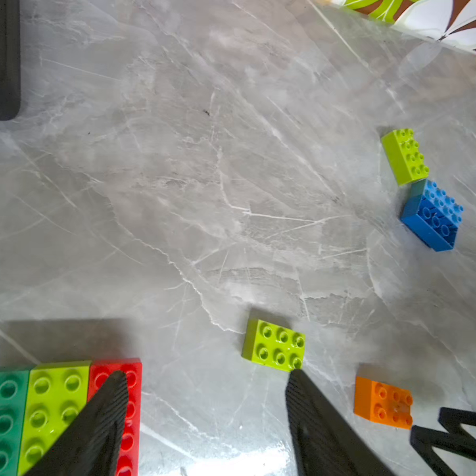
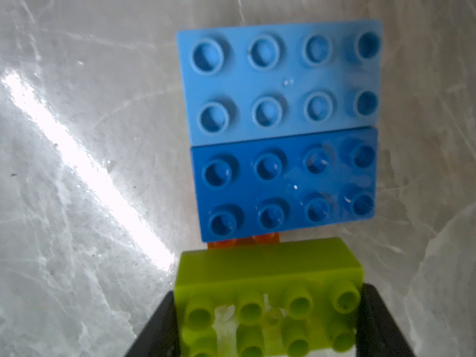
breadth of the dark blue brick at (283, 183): 3 centimeters
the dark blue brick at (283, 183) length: 6 centimeters
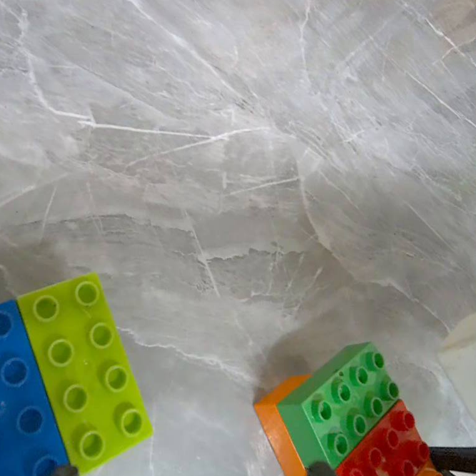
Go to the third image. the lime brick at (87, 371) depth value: 16 centimeters
